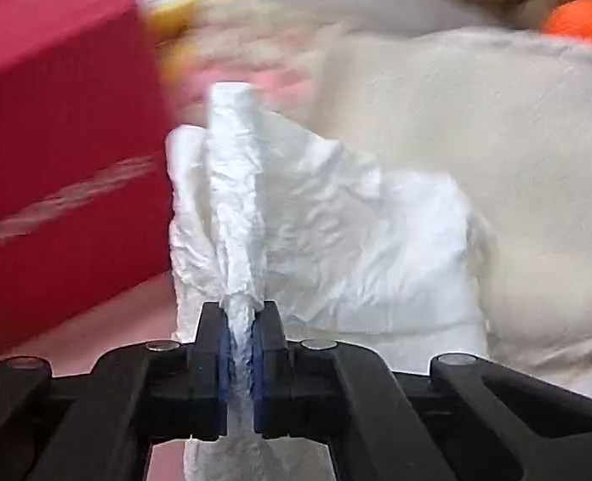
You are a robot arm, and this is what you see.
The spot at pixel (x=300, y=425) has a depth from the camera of 3.9 inches.
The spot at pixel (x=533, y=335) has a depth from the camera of 9.1 inches.
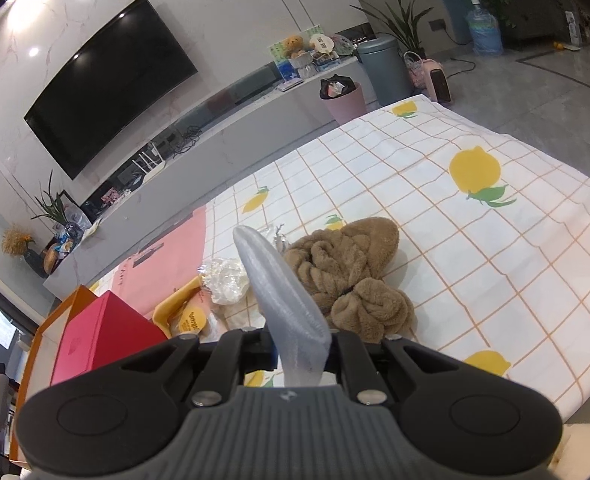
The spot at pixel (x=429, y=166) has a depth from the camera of 13.3 inches.
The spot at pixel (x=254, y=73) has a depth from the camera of 62.5 inches.
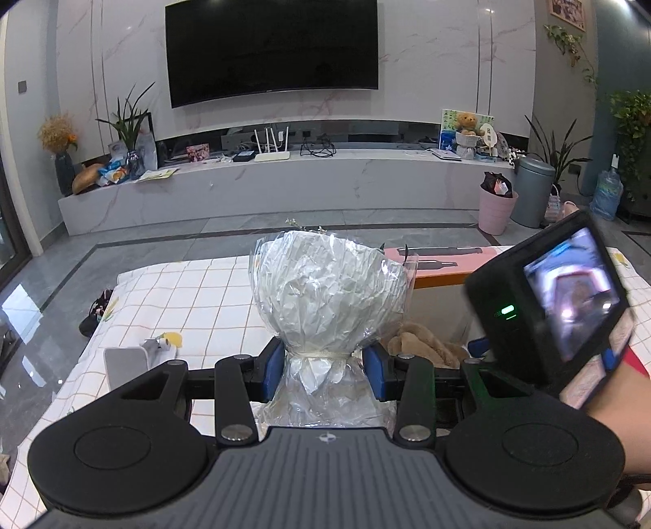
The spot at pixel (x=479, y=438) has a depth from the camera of 2.2 inches.
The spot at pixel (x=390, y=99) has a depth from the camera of 62.9 inches.
